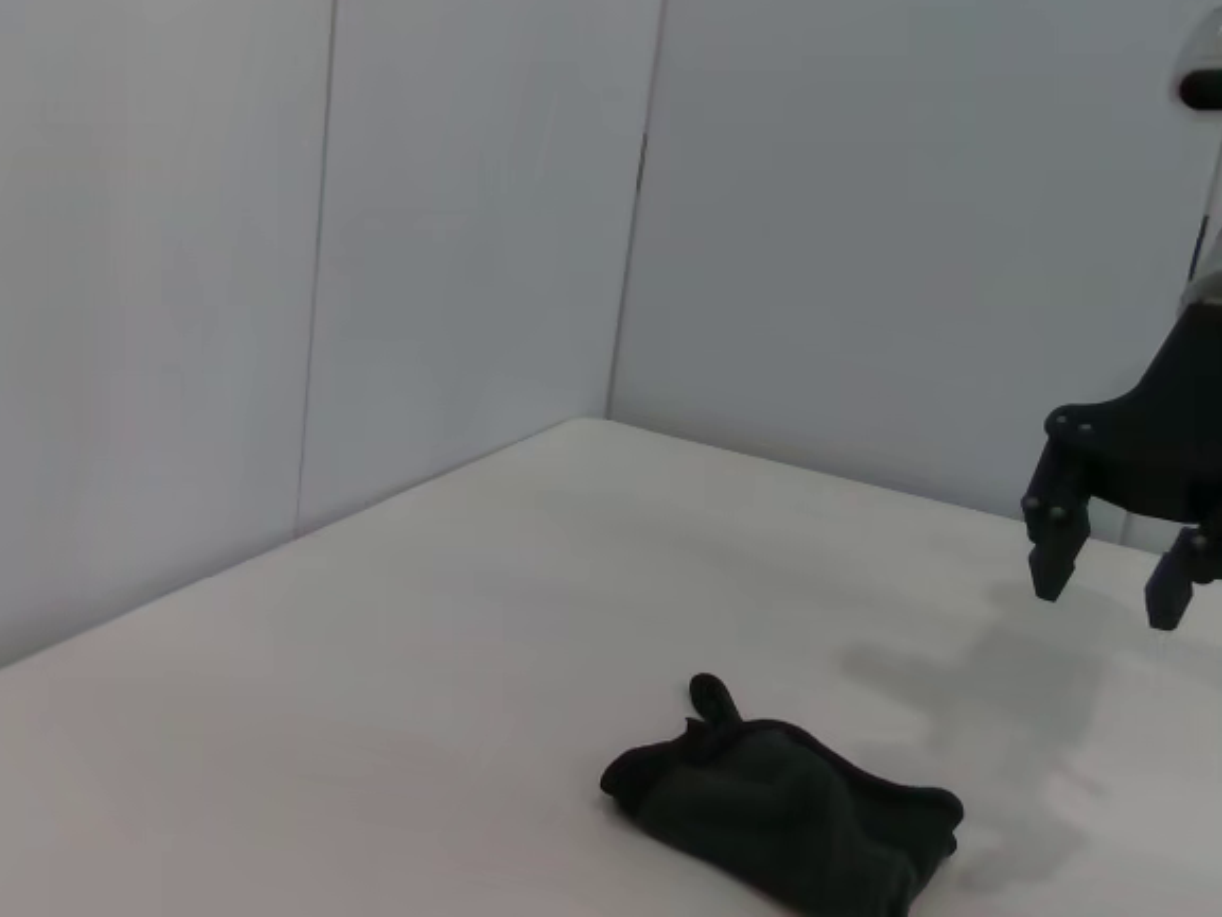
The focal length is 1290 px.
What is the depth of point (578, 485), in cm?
86.3
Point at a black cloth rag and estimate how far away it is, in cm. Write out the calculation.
Position in the image: (839, 841)
Opposite edges: (656, 744), (928, 878)
Apparent span = √((928 - 656)² + (878 - 744)²) = 303 px
Actual span ≈ 11.2 cm
Depth = focal length · actual span / apparent span = 1290 · 11.2 / 303 = 47.7 cm
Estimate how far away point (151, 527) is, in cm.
61.2
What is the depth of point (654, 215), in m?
1.009
